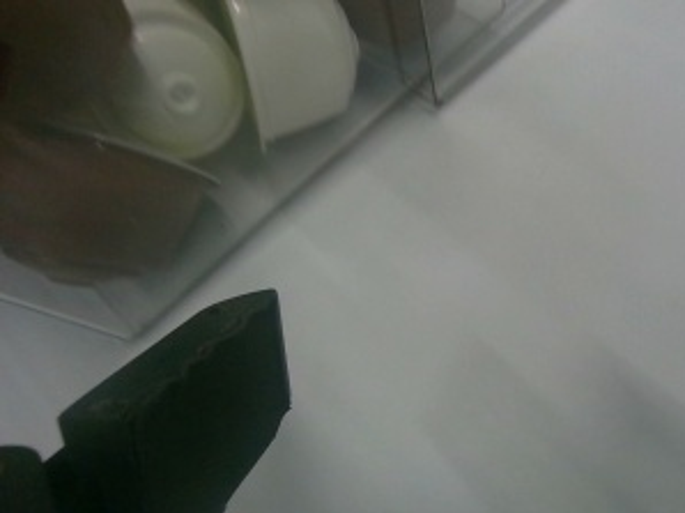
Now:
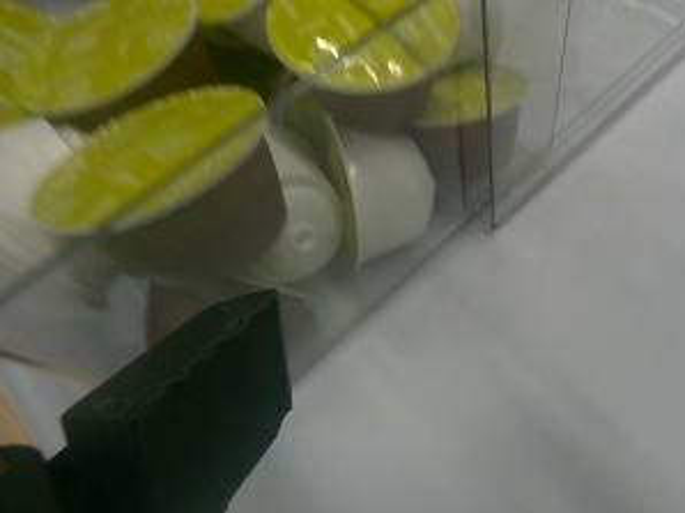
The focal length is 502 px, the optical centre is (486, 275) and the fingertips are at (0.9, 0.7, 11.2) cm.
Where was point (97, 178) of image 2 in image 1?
out of view
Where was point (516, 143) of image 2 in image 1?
[455, 6]
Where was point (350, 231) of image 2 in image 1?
[249, 97]
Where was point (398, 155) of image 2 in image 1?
[307, 4]
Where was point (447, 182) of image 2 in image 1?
[373, 49]
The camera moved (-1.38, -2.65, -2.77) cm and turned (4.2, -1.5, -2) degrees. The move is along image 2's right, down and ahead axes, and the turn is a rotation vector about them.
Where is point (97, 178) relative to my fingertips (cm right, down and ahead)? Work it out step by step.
Match in image 1: out of view, so can't triangulate
Depth ≈ 10.6 cm
Right of the camera = (x - centre x) * depth / focal length = (97 - 486) * 10.6 / 502 = -8.2 cm
Down from the camera = (y - centre y) * depth / focal length = (178 - 275) * 10.6 / 502 = -2.0 cm
Offset = (right, down, depth) - fingertips = (-8.2, -2.0, 10.6) - (0.9, 0.7, 11.2) = (-9.1, -2.7, -0.6) cm
If I closed now, would that point be between the fingertips? no
